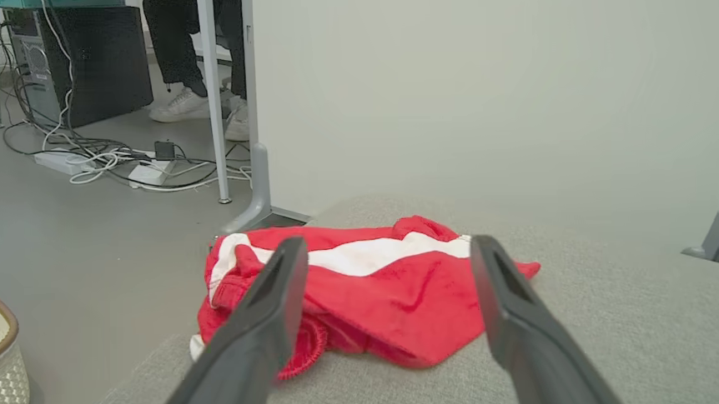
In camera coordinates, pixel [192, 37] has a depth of 176 centimeters.
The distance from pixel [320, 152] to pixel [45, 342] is 67 centimeters.
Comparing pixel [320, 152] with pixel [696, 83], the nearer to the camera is pixel [696, 83].
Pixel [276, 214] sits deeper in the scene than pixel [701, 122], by 45 centimeters.
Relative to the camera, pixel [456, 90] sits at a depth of 75 centimeters.
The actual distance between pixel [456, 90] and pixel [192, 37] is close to 141 centimeters.
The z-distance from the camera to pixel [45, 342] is 83 centimeters.
